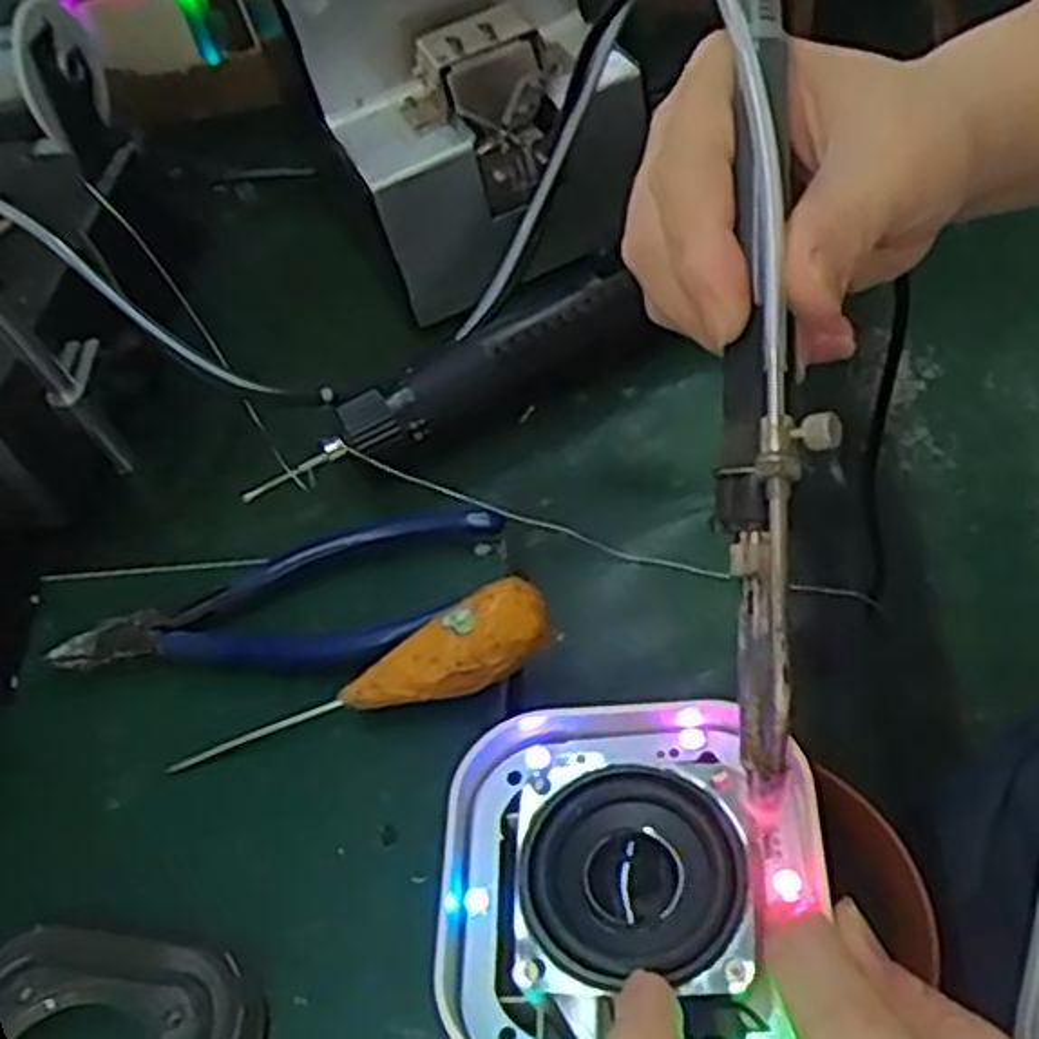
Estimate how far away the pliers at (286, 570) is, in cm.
35.8
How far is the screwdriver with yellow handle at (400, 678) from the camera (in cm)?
33.0
